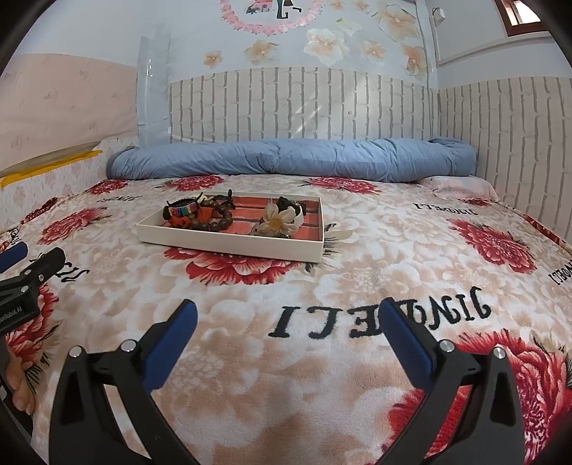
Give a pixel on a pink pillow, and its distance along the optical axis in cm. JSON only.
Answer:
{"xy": [461, 188], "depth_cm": 71.7}

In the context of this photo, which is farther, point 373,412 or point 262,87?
point 262,87

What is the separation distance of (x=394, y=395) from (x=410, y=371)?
0.311 ft

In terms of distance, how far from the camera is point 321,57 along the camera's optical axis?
1014 mm

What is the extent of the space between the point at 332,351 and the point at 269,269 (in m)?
0.15

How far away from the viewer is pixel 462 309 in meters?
0.20

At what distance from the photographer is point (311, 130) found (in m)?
1.23

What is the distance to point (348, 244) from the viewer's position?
36.7cm

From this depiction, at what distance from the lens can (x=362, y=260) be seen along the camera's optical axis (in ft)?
1.04

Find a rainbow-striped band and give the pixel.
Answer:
[183,210]

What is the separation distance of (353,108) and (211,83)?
3.004ft

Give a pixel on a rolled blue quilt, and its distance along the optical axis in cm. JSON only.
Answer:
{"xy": [293, 157], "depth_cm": 89.2}

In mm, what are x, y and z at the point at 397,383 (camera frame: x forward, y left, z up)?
(131, -89, -120)

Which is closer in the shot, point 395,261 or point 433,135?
point 395,261

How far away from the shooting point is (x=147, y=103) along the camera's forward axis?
44.59 inches

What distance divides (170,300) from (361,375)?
216 mm

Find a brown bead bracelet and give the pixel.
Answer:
[215,224]

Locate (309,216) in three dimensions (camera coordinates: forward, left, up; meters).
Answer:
(0.484, -0.050, 0.041)

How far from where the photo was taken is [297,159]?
0.89 metres

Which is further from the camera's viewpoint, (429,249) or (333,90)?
(333,90)

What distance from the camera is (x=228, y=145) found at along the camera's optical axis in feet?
3.10

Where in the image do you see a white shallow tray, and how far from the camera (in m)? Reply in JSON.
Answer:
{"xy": [229, 247], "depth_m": 0.322}

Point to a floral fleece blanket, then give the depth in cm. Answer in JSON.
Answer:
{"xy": [358, 286], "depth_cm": 26.3}
